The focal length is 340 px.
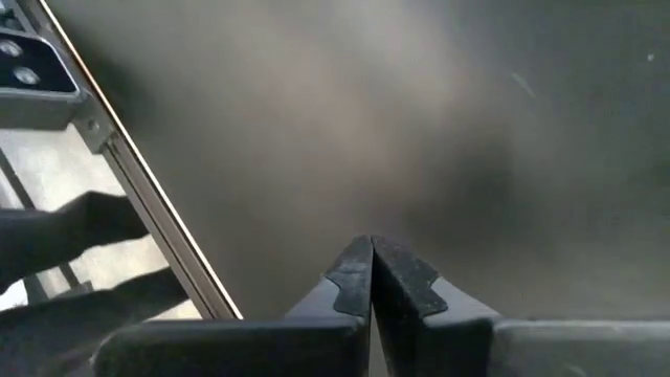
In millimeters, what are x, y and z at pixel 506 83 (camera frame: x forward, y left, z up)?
(128, -62, 40)

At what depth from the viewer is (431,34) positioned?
13.5cm

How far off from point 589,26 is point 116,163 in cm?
24.1

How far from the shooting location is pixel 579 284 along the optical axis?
127 mm

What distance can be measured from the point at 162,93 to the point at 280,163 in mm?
82

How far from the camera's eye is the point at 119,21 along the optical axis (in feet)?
0.623

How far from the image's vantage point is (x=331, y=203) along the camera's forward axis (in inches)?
6.22

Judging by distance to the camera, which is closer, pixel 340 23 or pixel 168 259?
pixel 340 23

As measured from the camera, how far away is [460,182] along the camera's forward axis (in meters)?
0.138

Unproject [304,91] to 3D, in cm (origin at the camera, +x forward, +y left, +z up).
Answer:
(15.6, 1.7, 4.4)

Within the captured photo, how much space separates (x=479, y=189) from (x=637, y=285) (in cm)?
6.3

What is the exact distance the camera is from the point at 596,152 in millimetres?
121

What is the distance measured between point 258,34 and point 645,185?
16.9 cm

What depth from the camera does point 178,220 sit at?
191 mm

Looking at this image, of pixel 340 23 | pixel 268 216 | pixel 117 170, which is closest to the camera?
pixel 340 23

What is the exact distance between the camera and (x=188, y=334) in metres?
0.034

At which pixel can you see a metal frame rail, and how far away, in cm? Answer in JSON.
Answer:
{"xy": [137, 179], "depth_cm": 19.7}

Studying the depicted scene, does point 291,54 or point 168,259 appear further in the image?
point 168,259
